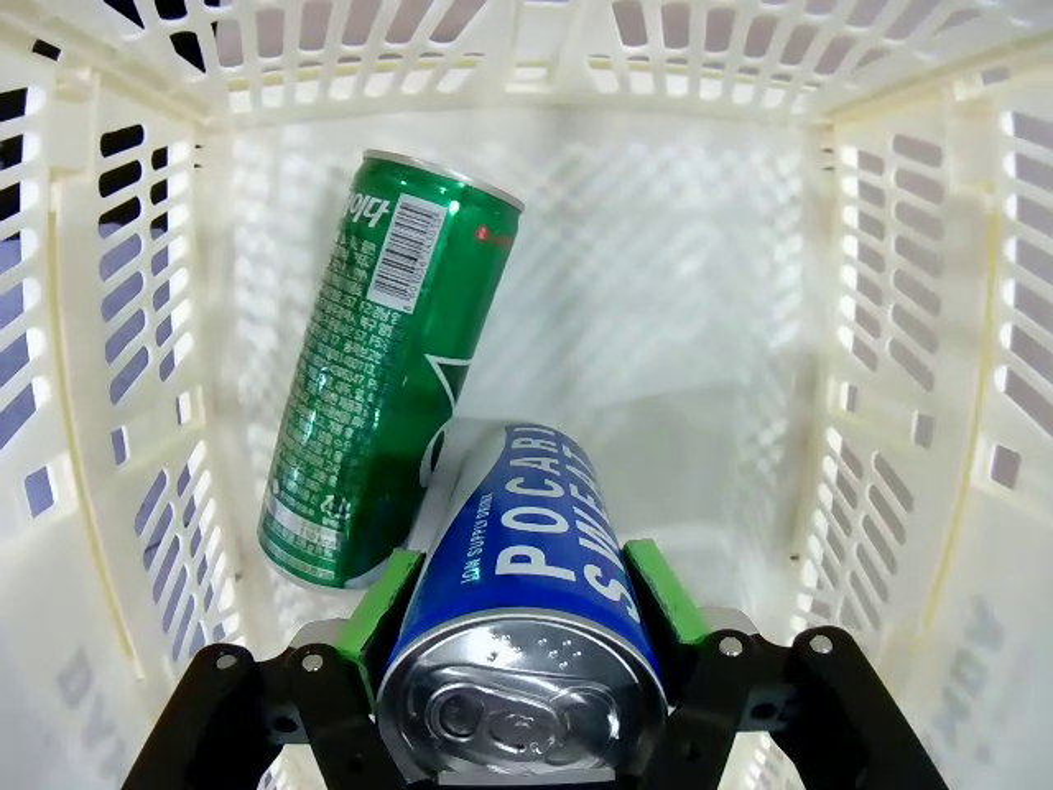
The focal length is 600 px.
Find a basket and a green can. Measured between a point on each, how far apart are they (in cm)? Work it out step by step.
Basket: at (777, 292), depth ~ 21.0 cm
Green can: at (425, 237), depth ~ 15.0 cm
Offset in the image plane ~ 12.2 cm
Depth offset = 21.0 - 15.0 = 6.0 cm
Straight-line distance = sqrt(offset in the image plane**2 + depth offset**2) = sqrt(12.2**2 + 6.0**2) = 13.6 cm
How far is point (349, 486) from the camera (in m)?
0.164
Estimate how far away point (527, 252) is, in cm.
20.2
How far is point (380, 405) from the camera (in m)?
0.160
